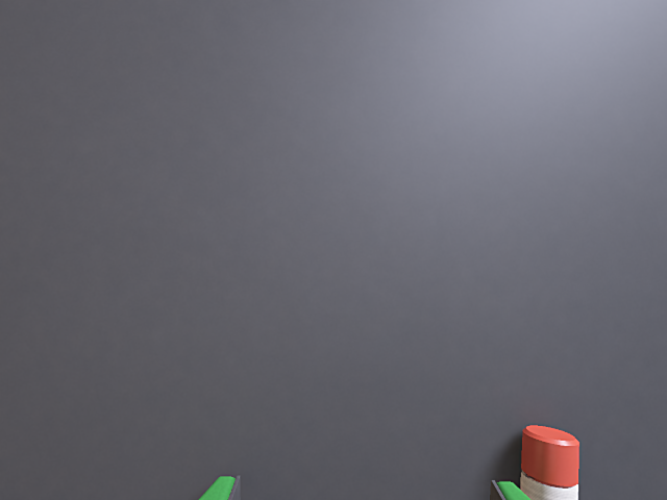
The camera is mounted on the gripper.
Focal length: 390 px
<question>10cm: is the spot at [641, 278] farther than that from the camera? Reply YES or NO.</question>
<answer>YES</answer>
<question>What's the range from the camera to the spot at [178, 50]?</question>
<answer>around 12.6cm</answer>
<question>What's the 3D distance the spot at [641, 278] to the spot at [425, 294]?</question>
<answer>around 7.9cm</answer>
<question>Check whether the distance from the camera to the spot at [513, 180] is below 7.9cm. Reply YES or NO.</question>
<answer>NO</answer>
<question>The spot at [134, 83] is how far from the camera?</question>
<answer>around 12.3cm</answer>
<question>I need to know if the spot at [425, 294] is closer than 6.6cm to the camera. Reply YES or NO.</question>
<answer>NO</answer>
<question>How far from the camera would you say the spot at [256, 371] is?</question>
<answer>around 11.9cm</answer>
